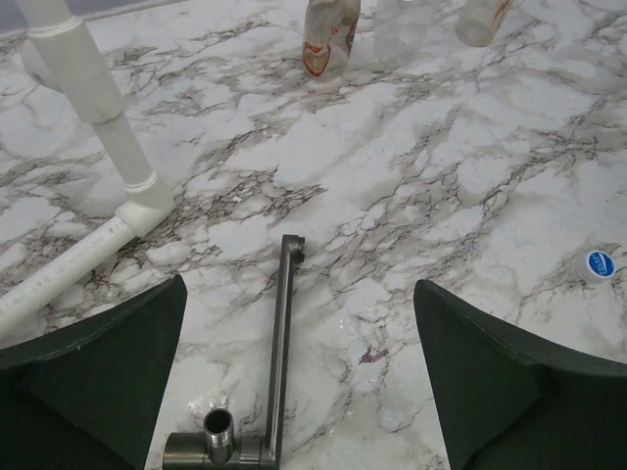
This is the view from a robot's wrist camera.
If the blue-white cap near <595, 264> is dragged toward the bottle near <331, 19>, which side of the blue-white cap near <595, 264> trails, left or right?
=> right
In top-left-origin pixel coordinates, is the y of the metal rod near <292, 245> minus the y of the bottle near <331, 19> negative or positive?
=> positive
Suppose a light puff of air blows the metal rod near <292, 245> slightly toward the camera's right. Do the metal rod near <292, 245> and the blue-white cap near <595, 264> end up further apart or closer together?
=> closer together
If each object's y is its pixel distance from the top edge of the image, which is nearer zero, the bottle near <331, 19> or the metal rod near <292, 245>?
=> the bottle
